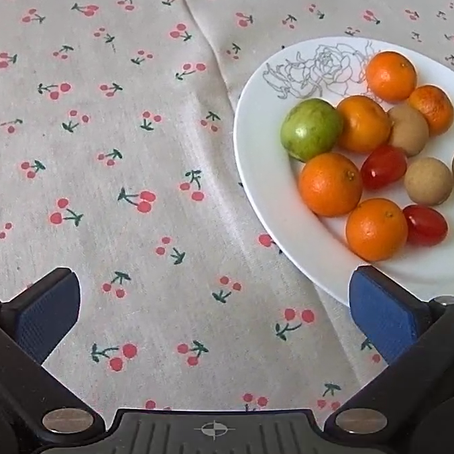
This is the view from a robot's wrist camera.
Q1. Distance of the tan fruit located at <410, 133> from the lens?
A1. About 0.26 meters.

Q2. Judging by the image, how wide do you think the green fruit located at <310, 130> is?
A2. Close to 0.03 meters.

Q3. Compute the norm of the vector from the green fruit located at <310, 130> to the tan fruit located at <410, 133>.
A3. My estimate is 0.06 meters.

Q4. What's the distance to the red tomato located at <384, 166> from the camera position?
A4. Maybe 0.25 meters.

